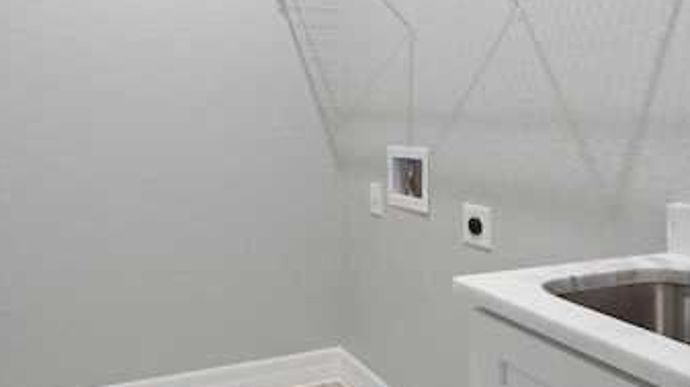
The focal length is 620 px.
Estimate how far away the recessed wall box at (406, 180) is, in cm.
211.1
